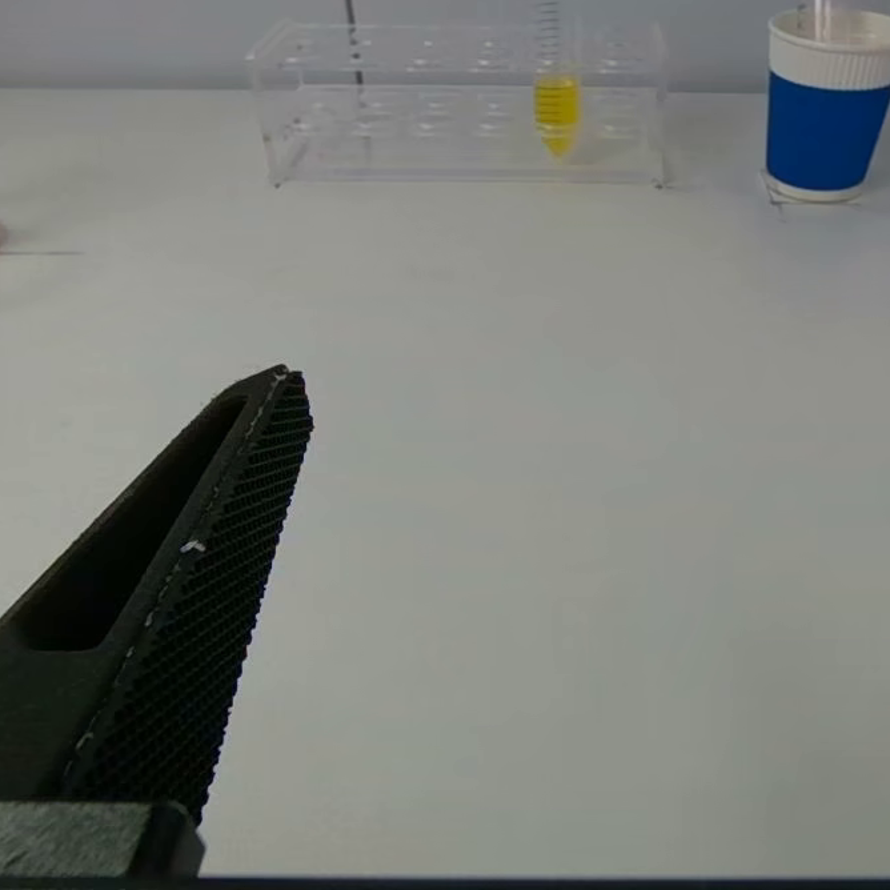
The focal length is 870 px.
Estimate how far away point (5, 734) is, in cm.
6.7
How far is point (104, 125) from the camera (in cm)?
59.5
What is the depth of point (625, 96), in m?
0.526
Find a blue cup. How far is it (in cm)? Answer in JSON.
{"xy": [832, 75], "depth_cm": 45.3}
